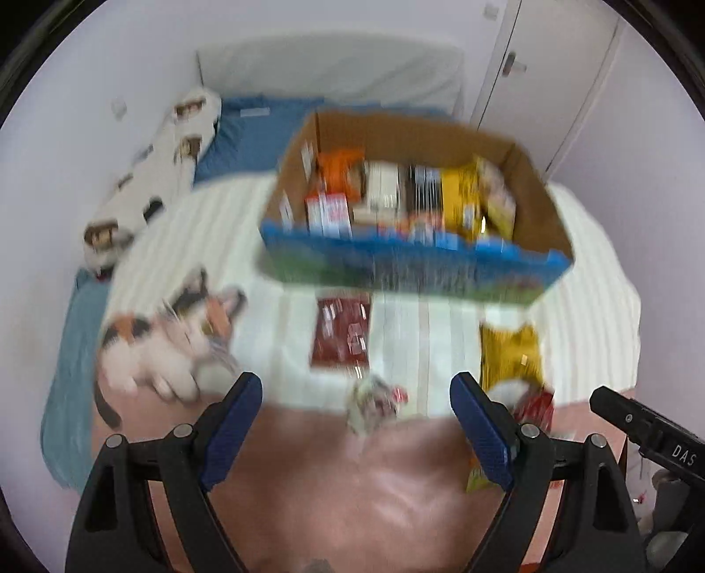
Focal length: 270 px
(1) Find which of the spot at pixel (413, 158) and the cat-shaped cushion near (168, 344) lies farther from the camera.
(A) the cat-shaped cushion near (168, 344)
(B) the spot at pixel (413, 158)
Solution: (B) the spot at pixel (413, 158)
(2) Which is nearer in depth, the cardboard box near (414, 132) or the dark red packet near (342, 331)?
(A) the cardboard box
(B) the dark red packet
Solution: (B) the dark red packet
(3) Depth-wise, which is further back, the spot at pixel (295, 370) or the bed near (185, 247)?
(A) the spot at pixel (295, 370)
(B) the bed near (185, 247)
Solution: (B) the bed near (185, 247)
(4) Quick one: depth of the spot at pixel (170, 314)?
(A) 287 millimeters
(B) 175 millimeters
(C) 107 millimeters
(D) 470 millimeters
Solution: (A) 287 millimeters
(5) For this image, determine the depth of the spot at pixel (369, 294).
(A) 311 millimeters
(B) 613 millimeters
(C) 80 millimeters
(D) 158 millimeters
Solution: (A) 311 millimeters
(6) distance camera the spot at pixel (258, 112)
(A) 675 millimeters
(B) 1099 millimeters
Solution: (B) 1099 millimeters
